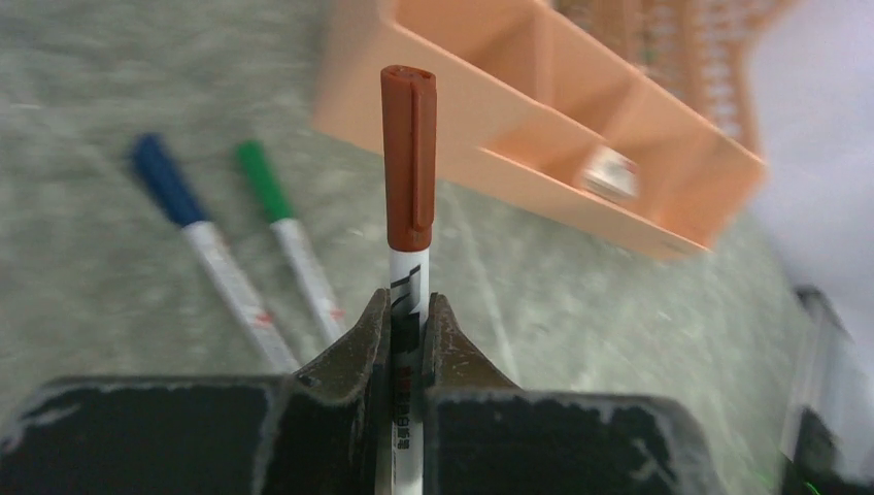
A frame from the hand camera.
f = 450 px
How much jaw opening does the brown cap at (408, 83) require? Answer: 1.1 cm
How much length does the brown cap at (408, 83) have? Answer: 4.0 cm
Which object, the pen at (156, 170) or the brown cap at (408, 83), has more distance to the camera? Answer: the pen
